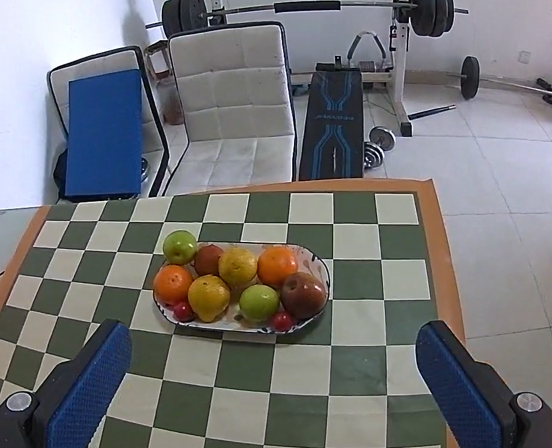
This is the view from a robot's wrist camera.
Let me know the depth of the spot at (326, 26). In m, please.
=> Around 2.043 m.
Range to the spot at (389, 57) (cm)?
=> The camera is 206.6 cm from the spot at (389, 57).
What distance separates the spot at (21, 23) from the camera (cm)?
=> The depth is 94.5 cm.
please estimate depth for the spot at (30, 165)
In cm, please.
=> Looks like 111.8 cm.
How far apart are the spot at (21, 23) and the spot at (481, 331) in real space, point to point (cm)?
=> 202.6 cm
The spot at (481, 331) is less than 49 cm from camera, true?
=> no
